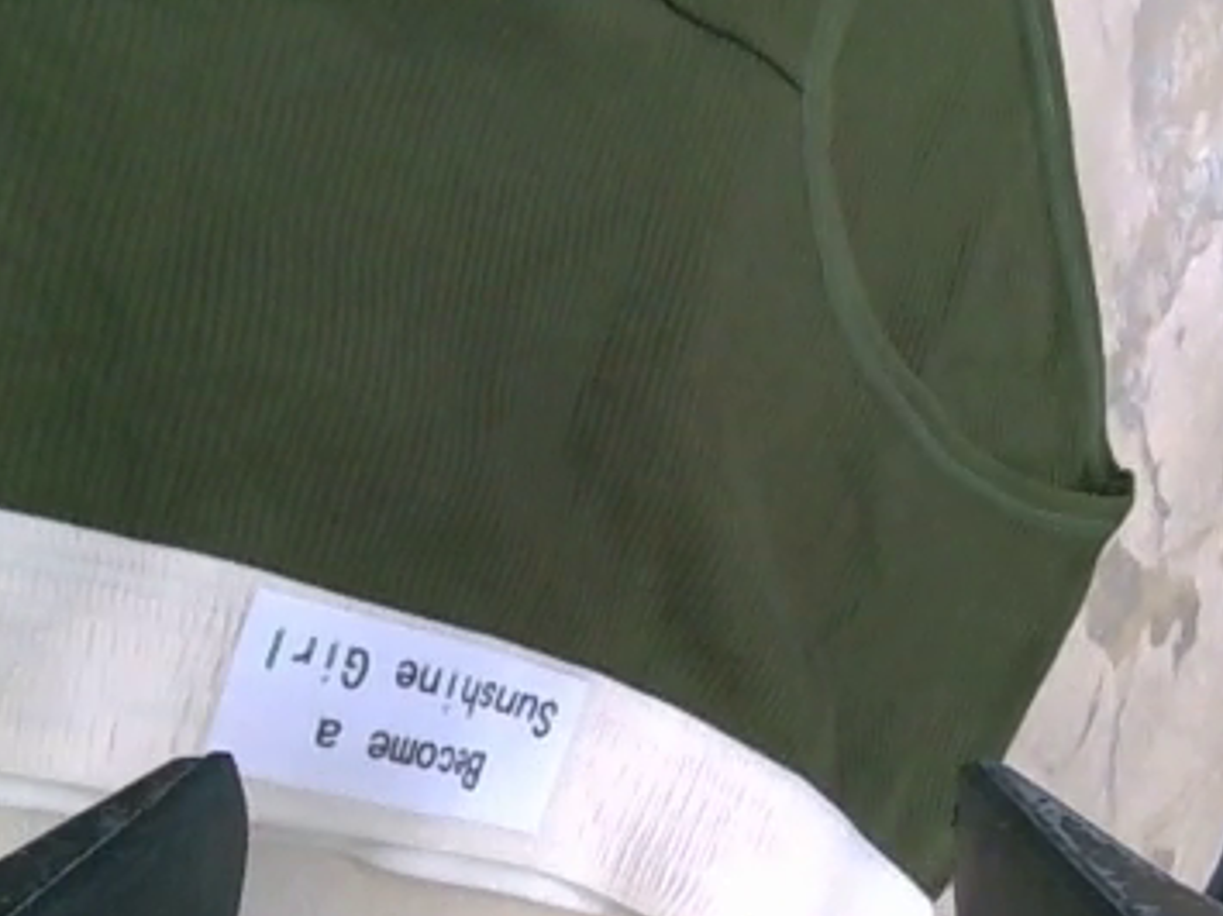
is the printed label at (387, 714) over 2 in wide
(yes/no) no
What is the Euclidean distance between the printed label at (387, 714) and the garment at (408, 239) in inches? 3.0 in
